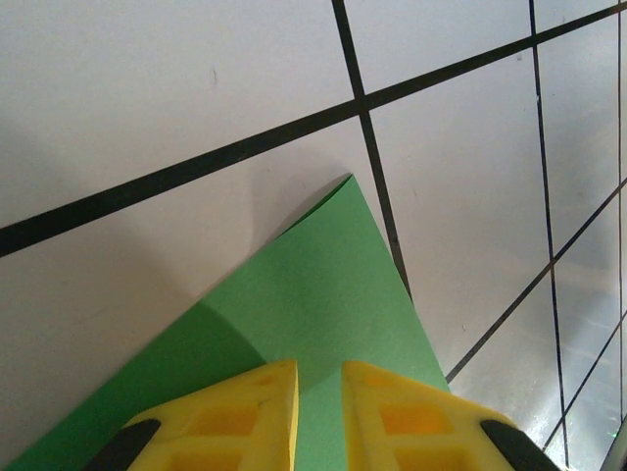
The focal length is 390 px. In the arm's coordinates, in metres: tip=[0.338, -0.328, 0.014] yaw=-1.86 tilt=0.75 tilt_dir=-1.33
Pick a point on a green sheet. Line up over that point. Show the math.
Green sheet: at (320, 299)
Going straight down, the gripper lands at: (303, 371)
Gap right in the picture ≈ 0.004 m
Gap up in the picture ≈ 0.018 m
Picture right, in the arm's axes = (cos(yaw), sin(yaw)) = (cos(-1.86), sin(-1.86)) = (-0.285, -0.958)
Picture up, in the arm's axes = (-sin(yaw), cos(yaw)) = (0.958, -0.285)
Move = gap right · picture right + gap up · picture up = 0.004 · (-0.285, -0.958) + 0.018 · (0.958, -0.285) = (0.016, -0.009) m
New position = tip + move = (0.338, -0.328) + (0.016, -0.009) = (0.354, -0.337) m
Distance to move = √(0.016² + (-0.009)²) = 0.018 m
Lined up already (within 0.02 m)? 0.018 < 0.02, so yes
